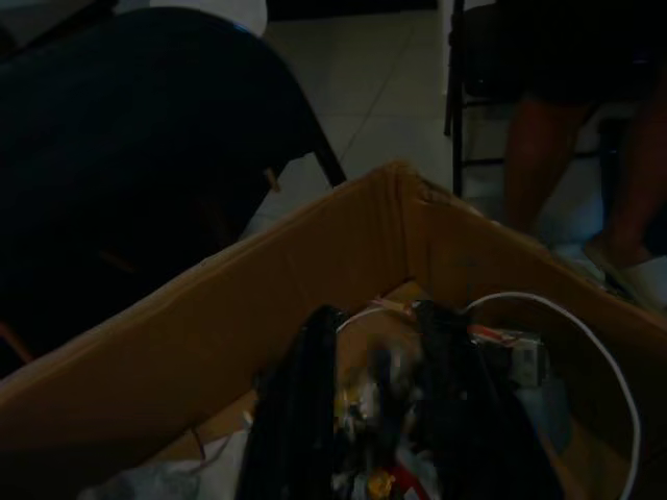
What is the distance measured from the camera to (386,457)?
0.32 m

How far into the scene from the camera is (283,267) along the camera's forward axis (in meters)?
0.35

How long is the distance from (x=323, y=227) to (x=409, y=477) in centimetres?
20.2

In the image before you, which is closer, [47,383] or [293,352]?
[293,352]

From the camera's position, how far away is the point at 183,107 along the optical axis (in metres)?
0.43

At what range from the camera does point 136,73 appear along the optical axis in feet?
1.35

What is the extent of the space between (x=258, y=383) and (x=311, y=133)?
267 mm

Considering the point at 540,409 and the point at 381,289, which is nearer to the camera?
the point at 540,409

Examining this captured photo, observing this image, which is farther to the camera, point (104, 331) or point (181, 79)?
point (181, 79)

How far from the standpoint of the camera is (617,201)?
0.91m

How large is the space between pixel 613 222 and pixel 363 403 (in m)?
0.83

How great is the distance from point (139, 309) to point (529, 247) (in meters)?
0.28

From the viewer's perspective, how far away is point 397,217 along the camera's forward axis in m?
0.40

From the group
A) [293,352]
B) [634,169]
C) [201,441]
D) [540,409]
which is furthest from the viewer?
[634,169]

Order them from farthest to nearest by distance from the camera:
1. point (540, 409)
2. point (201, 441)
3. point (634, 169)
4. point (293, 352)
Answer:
point (634, 169) > point (201, 441) > point (540, 409) > point (293, 352)

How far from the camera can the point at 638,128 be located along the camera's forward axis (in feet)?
2.80

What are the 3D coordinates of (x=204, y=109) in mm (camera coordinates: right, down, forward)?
(-141, -143, 437)

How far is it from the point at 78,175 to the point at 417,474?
0.40 m

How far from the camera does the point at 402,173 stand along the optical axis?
1.221 ft

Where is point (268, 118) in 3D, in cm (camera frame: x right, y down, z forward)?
(-7.9, -14.1, 45.9)

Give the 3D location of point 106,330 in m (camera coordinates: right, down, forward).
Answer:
(-0.163, 0.057, 0.293)

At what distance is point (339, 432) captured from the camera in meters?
0.34

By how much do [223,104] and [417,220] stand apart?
0.774 feet
